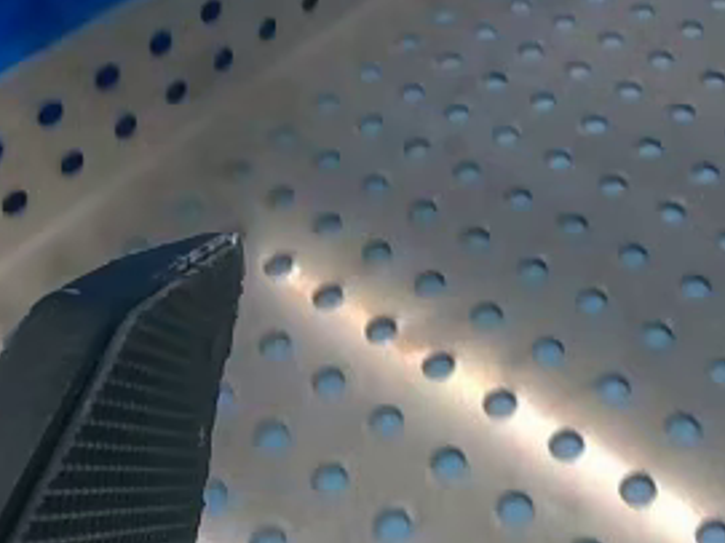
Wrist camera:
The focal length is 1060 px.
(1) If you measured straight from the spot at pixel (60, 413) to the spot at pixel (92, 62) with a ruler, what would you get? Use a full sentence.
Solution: The 3D distance between the spot at pixel (60, 413) and the spot at pixel (92, 62) comes to 20.5 cm.
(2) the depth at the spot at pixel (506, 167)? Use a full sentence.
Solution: Measured from the camera, the spot at pixel (506, 167) is 26.3 cm away.
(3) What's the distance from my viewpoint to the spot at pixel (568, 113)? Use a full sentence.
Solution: The distance between the lens and the spot at pixel (568, 113) is 27.3 cm.
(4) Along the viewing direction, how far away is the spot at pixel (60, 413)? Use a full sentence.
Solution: From the viewpoint of this photo, the spot at pixel (60, 413) is 7.1 cm away.
